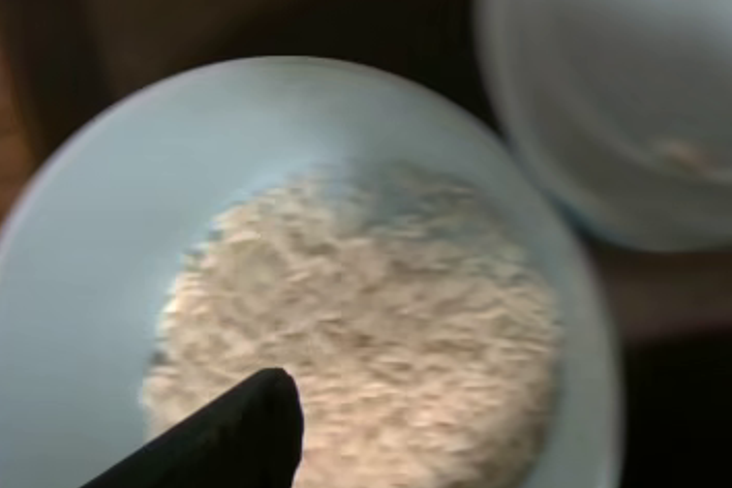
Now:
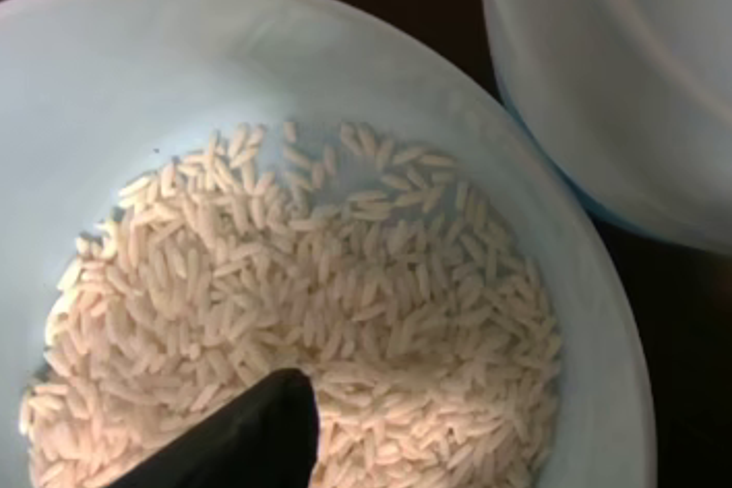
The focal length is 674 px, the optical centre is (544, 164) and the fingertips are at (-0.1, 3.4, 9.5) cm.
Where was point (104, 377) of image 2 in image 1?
[207, 359]
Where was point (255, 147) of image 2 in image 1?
[321, 182]
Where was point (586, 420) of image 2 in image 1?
[577, 397]
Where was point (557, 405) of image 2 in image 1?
[557, 382]
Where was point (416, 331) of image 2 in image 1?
[447, 323]
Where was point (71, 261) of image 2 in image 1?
[178, 272]
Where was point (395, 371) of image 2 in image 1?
[431, 353]
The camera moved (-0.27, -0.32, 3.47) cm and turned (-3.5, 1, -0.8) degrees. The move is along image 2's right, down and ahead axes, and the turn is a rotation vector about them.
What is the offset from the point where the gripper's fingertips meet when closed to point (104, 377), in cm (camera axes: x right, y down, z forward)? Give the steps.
Same point in image 1: (207, 359)
Lens distortion: small
Without the rotation = (207, 359) rotated by (3.5, -1, 0.8) degrees = (195, 312)
Parallax in x = 195 - 104 = 91 px
Pixels from centre = 195 - 544 = -349 px
Depth = (focal length · move right - pixels from centre · move ahead) / parallax = (674 · (-0.27) - (-349) · 3.47) / 91 = (-181.98 - (-1211.03)) / 91 = 1029.05 / 91 = 11.3 cm
Right of the camera = (x - centre x) · depth / focal length = (104 - 544) · 11.3 / 674 = -7.4 cm
Down from the camera = (y - centre y) · depth / focal length = (377 - 164) · 11.3 / 674 = 3.6 cm
Offset = (right, down, depth) - fingertips = (-7.4, 3.6, 11.3) - (-0.1, 3.4, 9.5) = (-7.3, 0.2, 1.8) cm
Between the fingers? no
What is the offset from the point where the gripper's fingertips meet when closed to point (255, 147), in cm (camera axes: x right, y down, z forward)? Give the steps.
Same point in image 1: (321, 182)
Lens distortion: small
Without the rotation = (321, 182) rotated by (3.5, -1, 0.8) degrees = (308, 138)
Parallax in x = 308 - 255 = 53 px
Pixels from centre = 308 - 544 = -236 px
Depth = (focal length · move right - pixels from centre · move ahead) / parallax = (674 · (-0.27) - (-236) · 3.47) / 53 = (-181.98 - (-818.92)) / 53 = 636.94 / 53 = 12.0 cm
Right of the camera = (x - centre x) · depth / focal length = (255 - 544) · 12.0 / 674 = -5.1 cm
Down from the camera = (y - centre y) · depth / focal length = (147 - 164) · 12.0 / 674 = -0.3 cm
Offset = (right, down, depth) - fingertips = (-5.1, -0.3, 12.0) - (-0.1, 3.4, 9.5) = (-5.0, -3.7, 2.5) cm
Between the fingers? no
